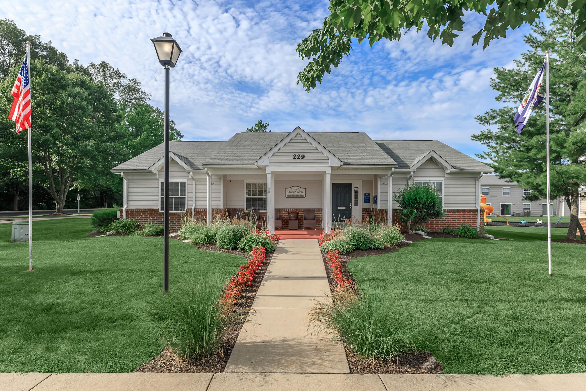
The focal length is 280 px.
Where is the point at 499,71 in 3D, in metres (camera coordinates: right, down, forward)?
(10.38, -6.22, 14.02)

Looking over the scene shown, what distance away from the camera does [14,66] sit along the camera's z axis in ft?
95.2

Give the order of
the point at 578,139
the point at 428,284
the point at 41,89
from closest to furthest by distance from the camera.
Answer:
1. the point at 428,284
2. the point at 578,139
3. the point at 41,89

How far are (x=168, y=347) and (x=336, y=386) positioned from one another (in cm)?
203

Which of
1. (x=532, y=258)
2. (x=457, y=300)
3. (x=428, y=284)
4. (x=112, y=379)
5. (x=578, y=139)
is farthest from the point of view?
(x=578, y=139)

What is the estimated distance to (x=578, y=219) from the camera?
1391cm

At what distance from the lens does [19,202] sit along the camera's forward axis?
117 feet

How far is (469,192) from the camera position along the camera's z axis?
13.9 metres

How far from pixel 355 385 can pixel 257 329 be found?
1.63 m

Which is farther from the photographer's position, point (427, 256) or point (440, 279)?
point (427, 256)

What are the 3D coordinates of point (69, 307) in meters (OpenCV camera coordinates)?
(-3.67, 1.85, 4.60)

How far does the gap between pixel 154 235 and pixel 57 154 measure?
2006cm

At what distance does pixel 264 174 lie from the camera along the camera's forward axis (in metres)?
13.5

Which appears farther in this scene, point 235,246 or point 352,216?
point 352,216

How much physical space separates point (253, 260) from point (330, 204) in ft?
18.0

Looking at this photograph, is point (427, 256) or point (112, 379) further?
point (427, 256)

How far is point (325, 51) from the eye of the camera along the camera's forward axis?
5602 millimetres

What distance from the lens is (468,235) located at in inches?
512

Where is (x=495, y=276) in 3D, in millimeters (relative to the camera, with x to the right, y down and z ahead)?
(4735, 1884, 6523)

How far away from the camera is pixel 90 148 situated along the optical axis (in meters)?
24.9

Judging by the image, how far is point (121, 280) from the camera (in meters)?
6.09

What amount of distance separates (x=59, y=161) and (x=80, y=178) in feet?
7.69

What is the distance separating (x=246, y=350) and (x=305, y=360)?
724 mm
